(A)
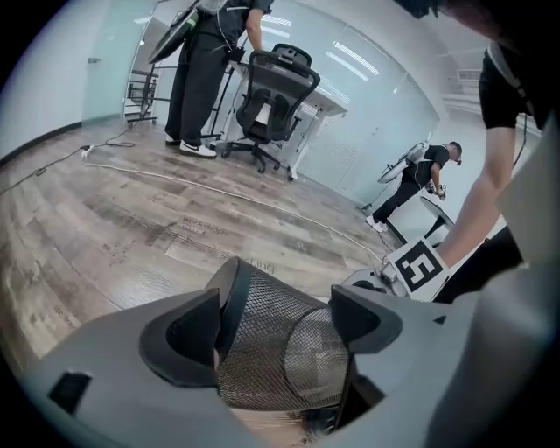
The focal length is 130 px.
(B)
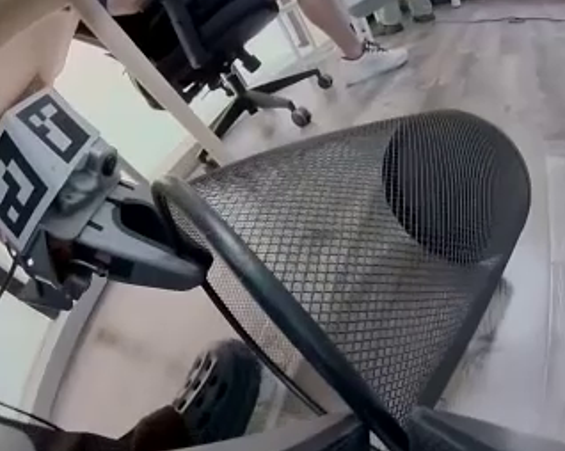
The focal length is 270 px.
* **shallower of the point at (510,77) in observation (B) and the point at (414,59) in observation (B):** the point at (510,77) in observation (B)
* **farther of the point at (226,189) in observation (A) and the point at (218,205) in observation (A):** the point at (226,189) in observation (A)
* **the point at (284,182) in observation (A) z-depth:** 125.1 centimetres
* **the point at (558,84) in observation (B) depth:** 43.4 centimetres
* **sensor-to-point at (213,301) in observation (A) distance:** 6.4 centimetres
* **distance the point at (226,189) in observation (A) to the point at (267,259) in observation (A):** 49.0 centimetres
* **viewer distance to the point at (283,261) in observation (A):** 52.4 centimetres
